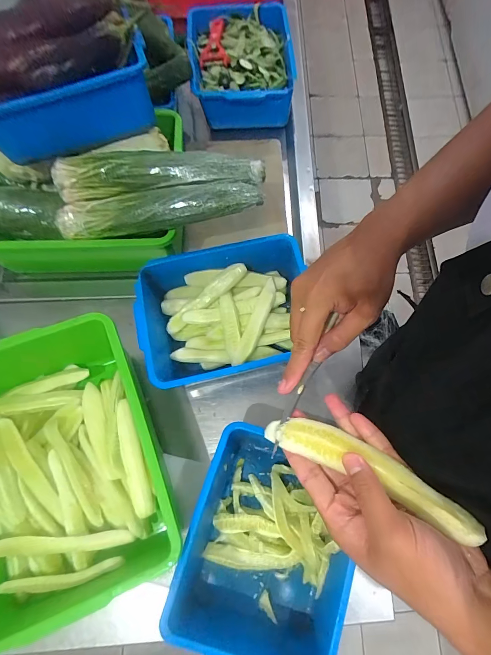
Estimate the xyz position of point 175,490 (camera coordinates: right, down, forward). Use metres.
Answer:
(-0.118, 0.293, 0.560)

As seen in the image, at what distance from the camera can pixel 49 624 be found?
1.285 feet

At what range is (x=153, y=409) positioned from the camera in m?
0.606

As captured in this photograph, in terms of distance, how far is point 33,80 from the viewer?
0.554 m

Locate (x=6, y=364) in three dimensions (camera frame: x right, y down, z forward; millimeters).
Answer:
(-370, 67, 572)

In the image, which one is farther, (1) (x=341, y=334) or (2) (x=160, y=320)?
(2) (x=160, y=320)

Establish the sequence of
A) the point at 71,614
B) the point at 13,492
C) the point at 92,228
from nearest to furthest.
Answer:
the point at 71,614
the point at 13,492
the point at 92,228

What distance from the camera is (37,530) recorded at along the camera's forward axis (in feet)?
1.638

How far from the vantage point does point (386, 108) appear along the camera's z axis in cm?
212.9

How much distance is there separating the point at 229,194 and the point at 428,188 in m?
0.330

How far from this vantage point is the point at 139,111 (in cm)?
62.8

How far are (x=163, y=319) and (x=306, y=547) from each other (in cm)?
46.9

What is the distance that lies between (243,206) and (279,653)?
0.673 metres

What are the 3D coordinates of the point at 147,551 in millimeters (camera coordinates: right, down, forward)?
(-151, 360, 498)

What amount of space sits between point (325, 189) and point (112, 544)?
6.014 feet

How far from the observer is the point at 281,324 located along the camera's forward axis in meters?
0.622

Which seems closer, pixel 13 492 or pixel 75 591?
pixel 75 591

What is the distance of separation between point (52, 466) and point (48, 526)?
0.087 meters

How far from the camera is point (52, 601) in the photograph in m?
0.463

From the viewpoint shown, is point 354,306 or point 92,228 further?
point 92,228

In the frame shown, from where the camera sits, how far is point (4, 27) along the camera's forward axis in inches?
23.07

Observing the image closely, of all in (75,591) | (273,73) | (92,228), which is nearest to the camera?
(75,591)

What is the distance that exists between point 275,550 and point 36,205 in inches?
28.63
